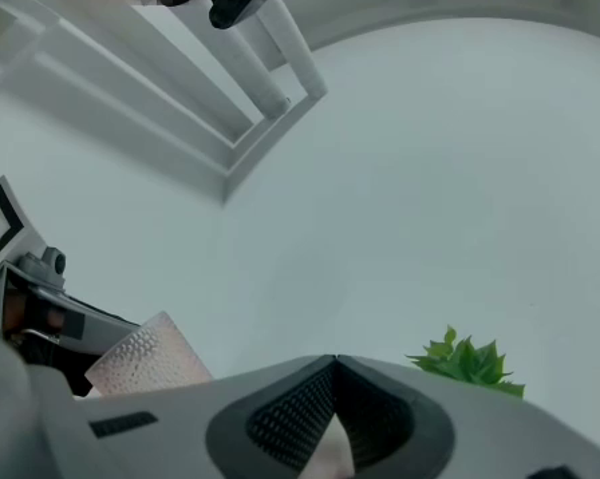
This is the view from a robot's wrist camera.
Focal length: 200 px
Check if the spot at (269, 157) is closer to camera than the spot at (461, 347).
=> Nope
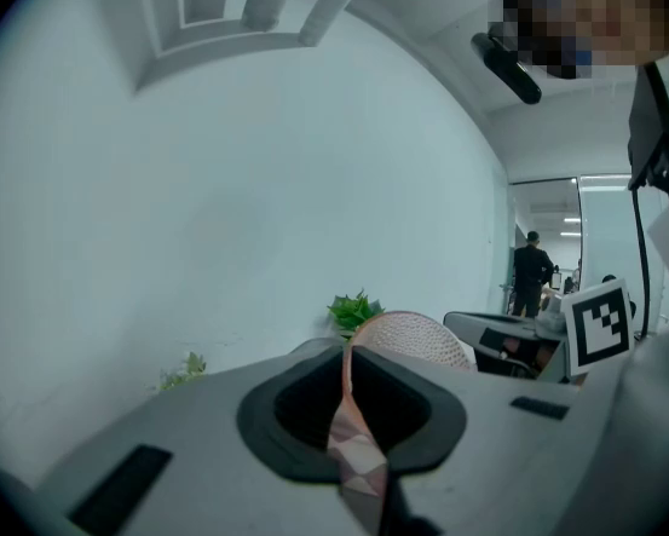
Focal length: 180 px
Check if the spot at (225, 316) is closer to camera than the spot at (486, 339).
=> Nope
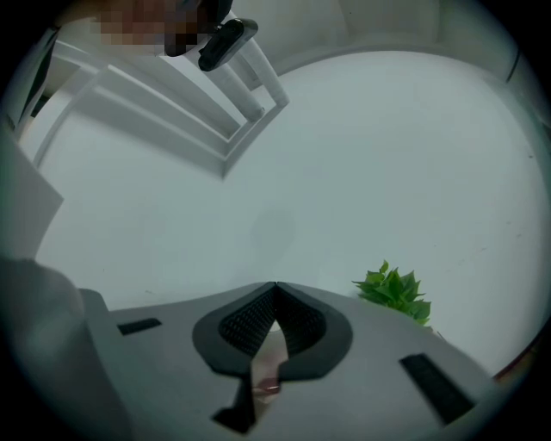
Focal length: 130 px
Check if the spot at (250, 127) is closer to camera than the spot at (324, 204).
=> Nope
